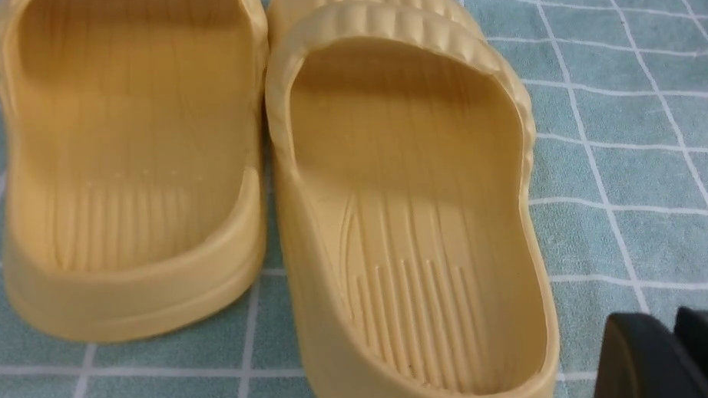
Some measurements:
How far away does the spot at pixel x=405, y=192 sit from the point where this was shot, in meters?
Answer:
Around 0.258 m.
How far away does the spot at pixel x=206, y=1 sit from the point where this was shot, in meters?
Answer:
Around 0.327 m.
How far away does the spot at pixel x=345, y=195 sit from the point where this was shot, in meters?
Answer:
Around 0.253 m.
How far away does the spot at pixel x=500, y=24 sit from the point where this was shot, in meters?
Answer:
Around 0.371 m.
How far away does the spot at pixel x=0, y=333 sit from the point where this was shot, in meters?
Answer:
Around 0.221 m.
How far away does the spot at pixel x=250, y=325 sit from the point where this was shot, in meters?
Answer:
Around 0.229 m.
